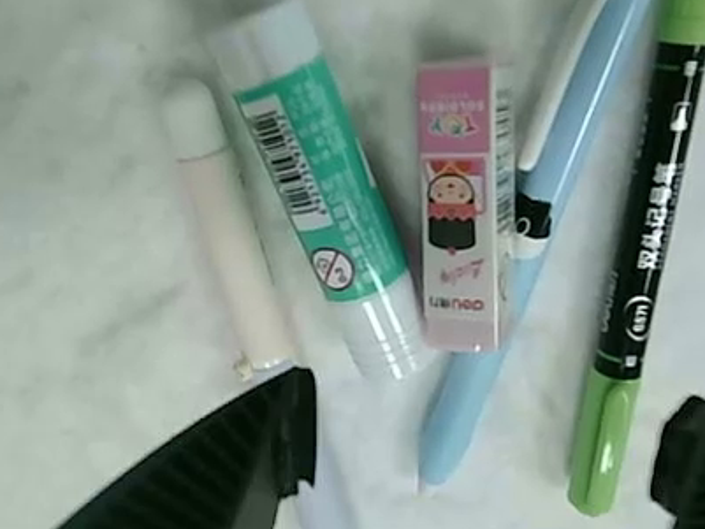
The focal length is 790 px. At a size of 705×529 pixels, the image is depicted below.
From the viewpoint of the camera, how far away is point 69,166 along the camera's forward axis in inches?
6.69

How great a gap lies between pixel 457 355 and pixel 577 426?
40 millimetres

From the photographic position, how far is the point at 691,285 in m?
0.186

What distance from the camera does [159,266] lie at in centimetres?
17.9

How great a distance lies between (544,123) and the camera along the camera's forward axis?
160mm

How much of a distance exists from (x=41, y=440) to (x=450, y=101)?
0.417ft

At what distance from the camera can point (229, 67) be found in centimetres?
14.6

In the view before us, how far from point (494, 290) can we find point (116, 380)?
0.093 m

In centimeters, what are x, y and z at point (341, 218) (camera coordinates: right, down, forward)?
(-0.2, -0.9, 15.4)

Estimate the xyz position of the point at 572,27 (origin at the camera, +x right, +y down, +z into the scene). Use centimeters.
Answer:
(4.3, -4.6, 15.6)

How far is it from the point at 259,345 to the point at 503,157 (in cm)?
6.6

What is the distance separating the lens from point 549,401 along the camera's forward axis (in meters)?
0.195

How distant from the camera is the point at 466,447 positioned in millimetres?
194

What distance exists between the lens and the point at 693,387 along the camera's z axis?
19.5 centimetres

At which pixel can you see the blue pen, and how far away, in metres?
(552, 192), 0.165 metres

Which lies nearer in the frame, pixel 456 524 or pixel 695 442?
pixel 695 442

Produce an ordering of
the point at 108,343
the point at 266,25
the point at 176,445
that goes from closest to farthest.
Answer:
the point at 176,445 < the point at 266,25 < the point at 108,343

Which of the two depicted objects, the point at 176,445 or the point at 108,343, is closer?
the point at 176,445
